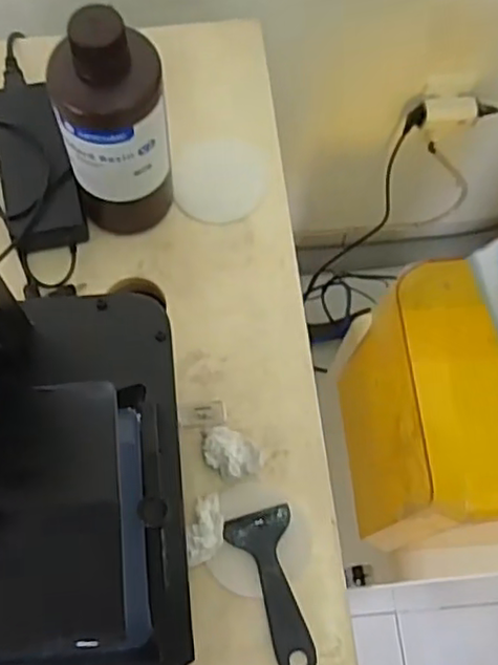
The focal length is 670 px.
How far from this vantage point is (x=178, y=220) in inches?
25.55

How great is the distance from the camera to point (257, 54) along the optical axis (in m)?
0.715

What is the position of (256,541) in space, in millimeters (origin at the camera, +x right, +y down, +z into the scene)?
(5, 171, 535)

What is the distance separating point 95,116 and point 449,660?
3.866 feet

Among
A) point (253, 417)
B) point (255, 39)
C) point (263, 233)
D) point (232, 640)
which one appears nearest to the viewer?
point (232, 640)

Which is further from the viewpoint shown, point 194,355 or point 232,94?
point 232,94

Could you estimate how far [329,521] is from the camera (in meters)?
0.551

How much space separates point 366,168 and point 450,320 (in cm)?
63.5

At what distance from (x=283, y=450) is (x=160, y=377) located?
162 mm

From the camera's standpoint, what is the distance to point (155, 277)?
24.77 inches

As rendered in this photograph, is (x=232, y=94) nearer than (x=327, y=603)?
No

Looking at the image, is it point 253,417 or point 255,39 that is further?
point 255,39

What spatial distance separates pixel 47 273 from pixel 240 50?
0.999 feet

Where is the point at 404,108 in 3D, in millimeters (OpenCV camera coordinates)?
(248, -360, 1149)

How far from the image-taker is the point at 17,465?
1.388ft

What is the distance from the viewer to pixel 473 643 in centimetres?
123.8

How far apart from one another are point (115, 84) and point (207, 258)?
0.184 meters

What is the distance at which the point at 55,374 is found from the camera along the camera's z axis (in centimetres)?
45.6

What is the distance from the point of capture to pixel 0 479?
0.416 metres

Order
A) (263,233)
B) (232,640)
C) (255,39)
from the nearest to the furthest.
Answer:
(232,640) → (263,233) → (255,39)

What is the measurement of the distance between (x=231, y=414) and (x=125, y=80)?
27.9cm

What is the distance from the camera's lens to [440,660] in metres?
1.254

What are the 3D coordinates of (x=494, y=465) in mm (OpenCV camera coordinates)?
(220, 122, 616)
